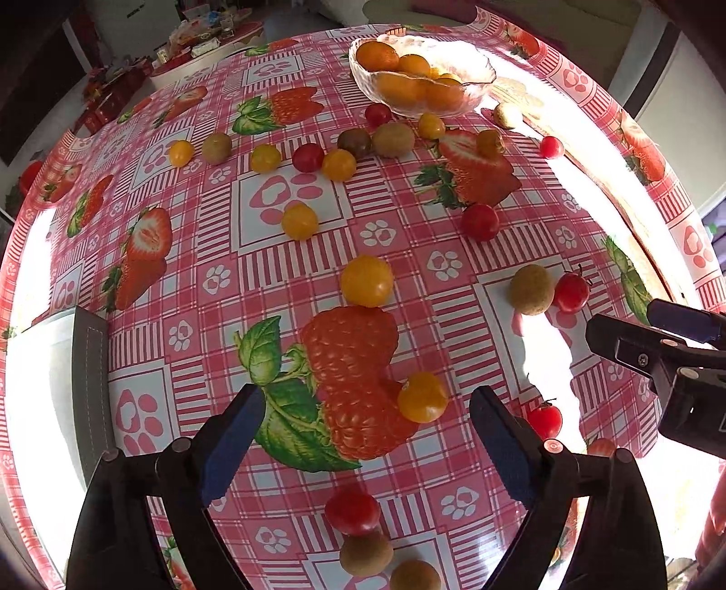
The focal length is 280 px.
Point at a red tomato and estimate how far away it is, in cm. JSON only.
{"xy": [351, 511], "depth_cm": 9.5}
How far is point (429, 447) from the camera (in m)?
0.117
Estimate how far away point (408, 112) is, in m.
0.169
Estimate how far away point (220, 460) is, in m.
0.067
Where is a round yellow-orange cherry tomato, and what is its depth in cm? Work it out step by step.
Pixel: (422, 398)
Opposite edges: (411, 420), (435, 376)
Apparent span = √((435 - 411)² + (420 - 376)²) = 50 px
Physical span ≈ 2.1 cm
Depth = focal length × physical span / apparent span = 280 × 2.1 / 50 = 11.8 cm
